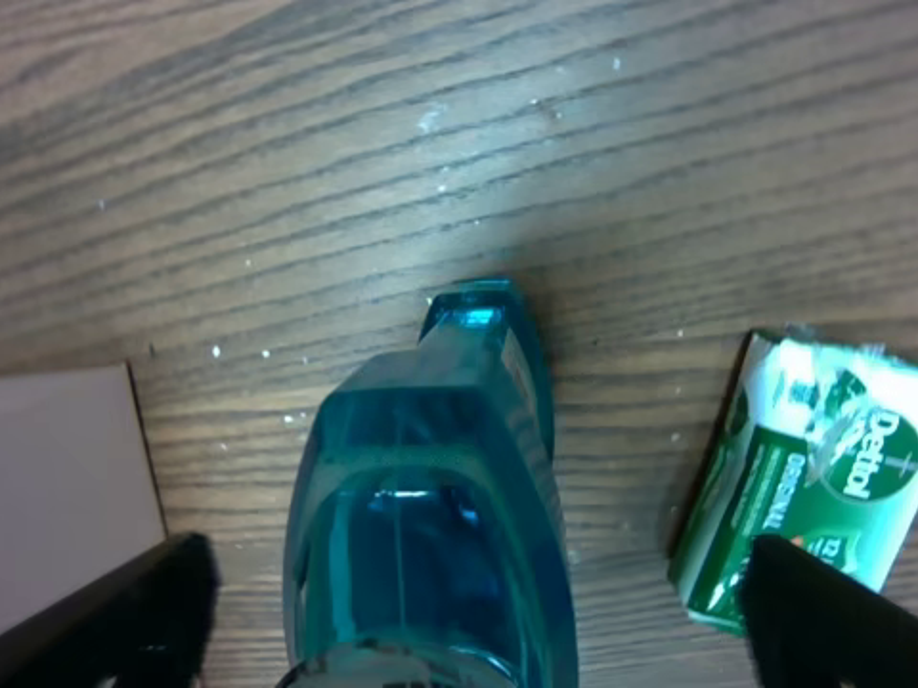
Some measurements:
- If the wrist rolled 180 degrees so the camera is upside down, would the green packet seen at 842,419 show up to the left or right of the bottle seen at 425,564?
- left
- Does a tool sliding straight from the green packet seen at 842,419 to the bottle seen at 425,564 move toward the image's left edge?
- yes
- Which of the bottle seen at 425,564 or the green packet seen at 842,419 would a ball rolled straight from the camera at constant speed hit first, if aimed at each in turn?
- the bottle
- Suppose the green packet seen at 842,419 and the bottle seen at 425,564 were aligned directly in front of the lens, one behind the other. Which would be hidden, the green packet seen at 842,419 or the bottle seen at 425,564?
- the green packet
